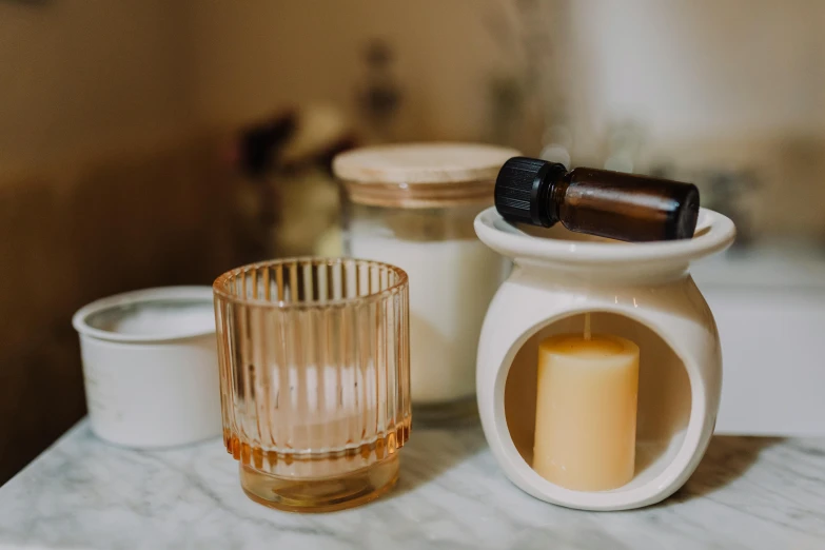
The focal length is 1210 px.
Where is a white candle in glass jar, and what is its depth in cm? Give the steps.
Pixel: (432, 255)
Opposite edges: (411, 143), (459, 421)
Apparent size = √((459 − 411)² + (421 − 143)²) = 282 px
Physical size ≈ 11.3 cm
Depth = focal length × physical size / apparent size = 1210 × 11.3 / 282 = 48.5 cm
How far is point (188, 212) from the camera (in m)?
0.650
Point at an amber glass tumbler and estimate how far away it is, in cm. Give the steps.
Pixel: (314, 378)
Opposite edges: (310, 258), (318, 511)
Apparent size = √((318 − 310)² + (511 − 258)²) = 253 px
Physical size ≈ 8.9 cm
Depth = focal length × physical size / apparent size = 1210 × 8.9 / 253 = 42.6 cm
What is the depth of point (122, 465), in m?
0.464
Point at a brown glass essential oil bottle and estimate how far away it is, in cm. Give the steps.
Pixel: (596, 201)
Opposite edges: (495, 187), (698, 216)
Apparent size = √((698 − 495)² + (216 − 187)²) = 205 px
Physical size ≈ 7.0 cm
Depth = focal length × physical size / apparent size = 1210 × 7.0 / 205 = 41.3 cm
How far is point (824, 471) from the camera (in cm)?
45.0
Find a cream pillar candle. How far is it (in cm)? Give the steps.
Pixel: (586, 412)
Opposite edges: (584, 490), (588, 319)
Apparent size = √((588 − 584)² + (490 − 319)²) = 171 px
Physical size ≈ 6.0 cm
Depth = focal length × physical size / apparent size = 1210 × 6.0 / 171 = 42.5 cm
